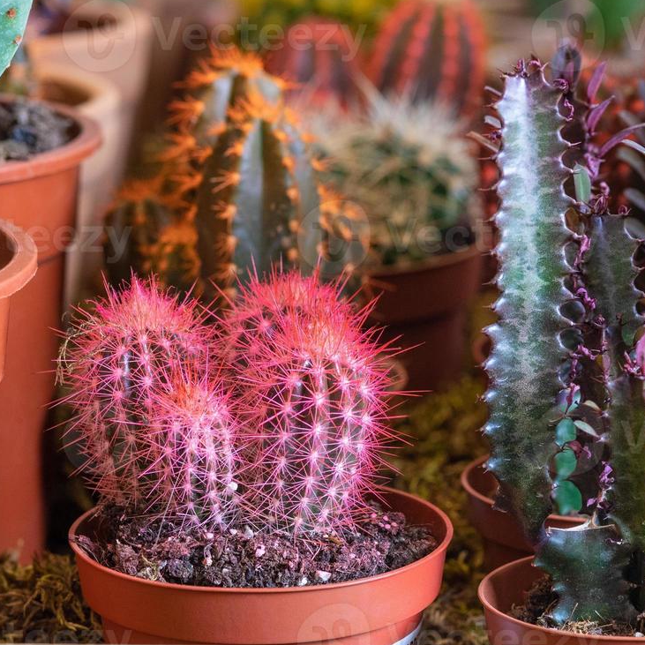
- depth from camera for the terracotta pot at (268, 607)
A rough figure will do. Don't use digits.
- forty-eight centimetres
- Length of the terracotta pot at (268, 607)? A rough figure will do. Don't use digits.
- eight centimetres
